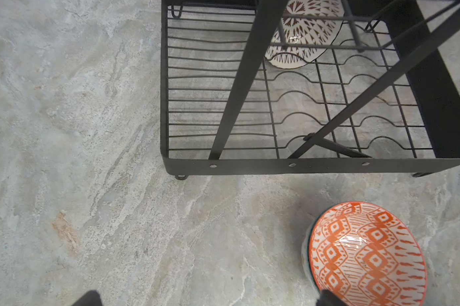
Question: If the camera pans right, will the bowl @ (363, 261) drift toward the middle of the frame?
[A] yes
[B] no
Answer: A

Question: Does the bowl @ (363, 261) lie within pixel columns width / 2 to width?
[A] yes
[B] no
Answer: A

